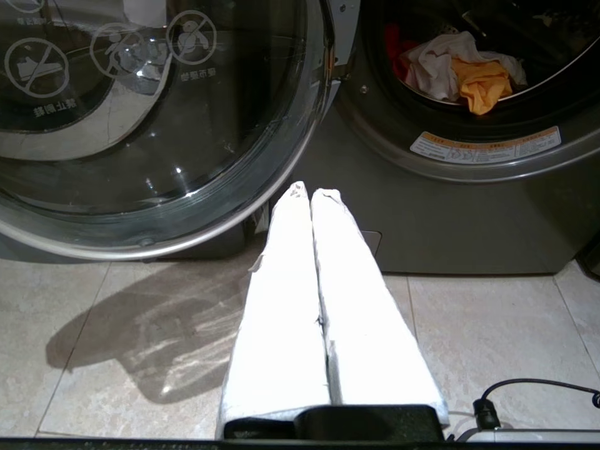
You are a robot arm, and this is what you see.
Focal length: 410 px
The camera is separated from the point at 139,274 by 872mm.
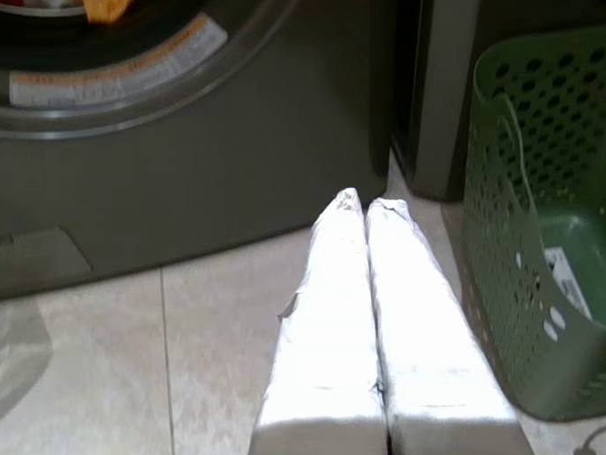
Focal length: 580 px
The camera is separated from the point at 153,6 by 644mm.
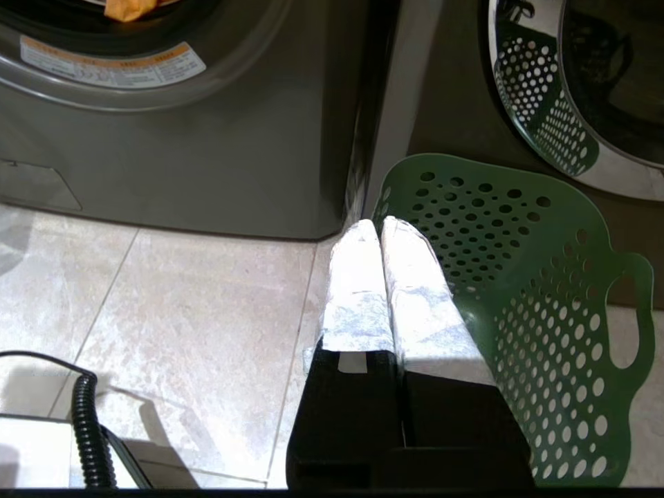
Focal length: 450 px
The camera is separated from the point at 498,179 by 571mm.
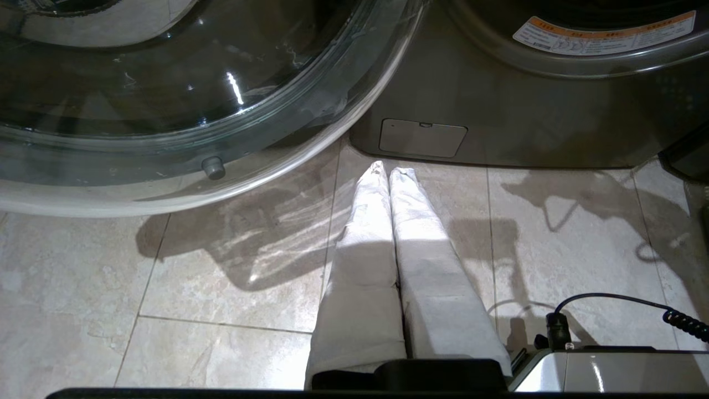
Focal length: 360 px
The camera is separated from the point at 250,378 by 619mm.
